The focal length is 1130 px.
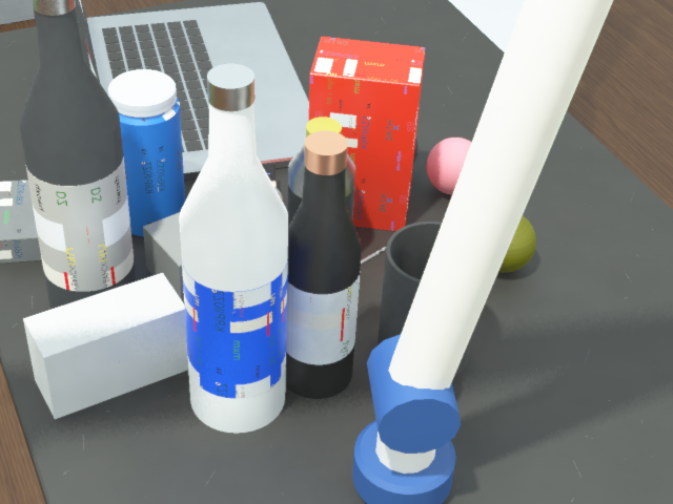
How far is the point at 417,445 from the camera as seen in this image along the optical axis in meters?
0.784

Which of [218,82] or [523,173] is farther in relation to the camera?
[218,82]

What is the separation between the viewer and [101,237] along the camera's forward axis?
91.2 centimetres

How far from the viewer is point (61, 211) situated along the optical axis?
887 millimetres

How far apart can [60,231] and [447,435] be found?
0.350 m

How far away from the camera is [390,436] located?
774mm

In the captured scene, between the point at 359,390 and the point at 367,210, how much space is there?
0.690 ft

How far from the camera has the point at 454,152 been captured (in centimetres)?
109.2

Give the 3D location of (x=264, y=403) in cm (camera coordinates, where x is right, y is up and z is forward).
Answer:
(-5.6, -11.7, 87.4)

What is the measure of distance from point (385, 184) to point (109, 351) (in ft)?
1.026

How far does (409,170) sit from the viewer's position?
103.3 centimetres

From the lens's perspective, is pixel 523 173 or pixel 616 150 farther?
pixel 616 150

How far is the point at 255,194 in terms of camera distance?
2.487ft

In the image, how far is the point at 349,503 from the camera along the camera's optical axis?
2.750 feet

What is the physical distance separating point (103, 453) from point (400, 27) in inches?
28.21

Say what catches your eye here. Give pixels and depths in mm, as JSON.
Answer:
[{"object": "bottle", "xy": [75, 166], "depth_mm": 859}, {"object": "ball", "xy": [447, 163], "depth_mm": 1092}, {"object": "jar", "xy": [149, 145], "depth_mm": 984}]

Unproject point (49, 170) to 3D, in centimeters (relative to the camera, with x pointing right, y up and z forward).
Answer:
(-21.8, 6.2, 86.3)

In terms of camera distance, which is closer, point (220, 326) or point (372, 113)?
point (220, 326)
